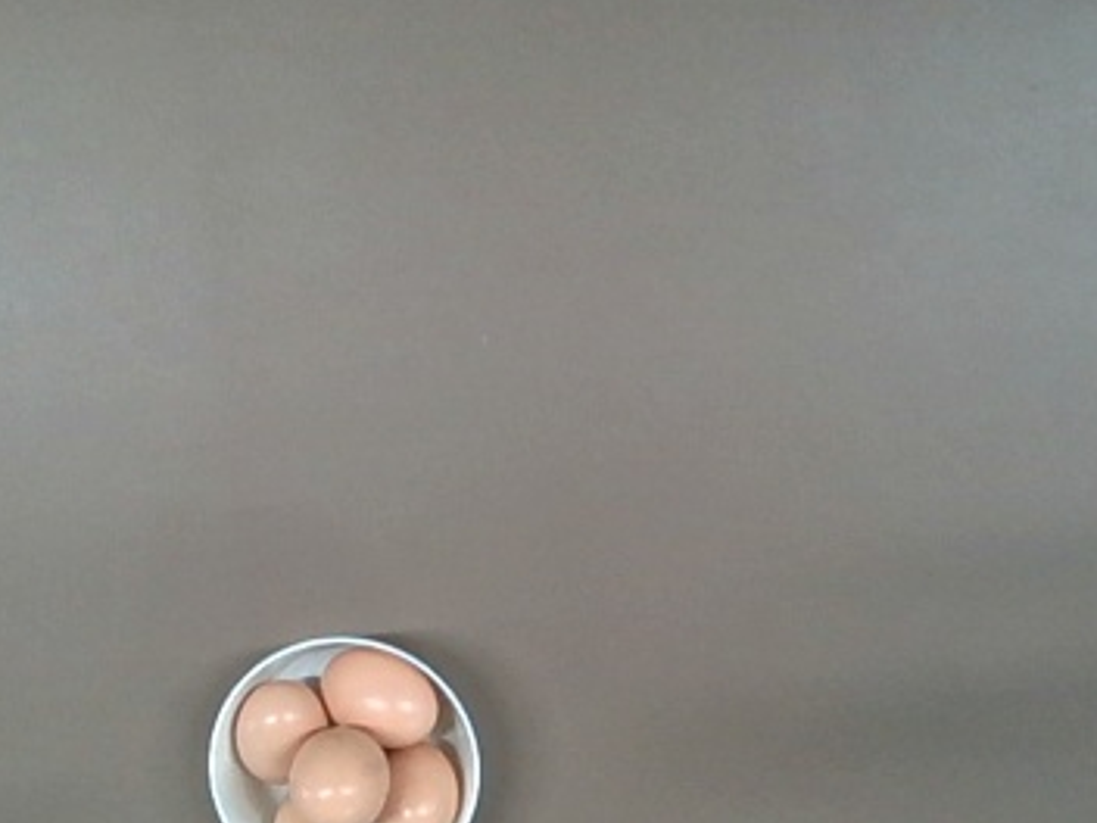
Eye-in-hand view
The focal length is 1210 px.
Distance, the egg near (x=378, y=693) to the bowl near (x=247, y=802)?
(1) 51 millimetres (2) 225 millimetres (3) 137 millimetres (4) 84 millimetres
4
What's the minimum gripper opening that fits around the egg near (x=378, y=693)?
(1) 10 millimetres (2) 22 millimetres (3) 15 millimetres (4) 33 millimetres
4
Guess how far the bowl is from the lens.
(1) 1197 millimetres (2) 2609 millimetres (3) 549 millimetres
3
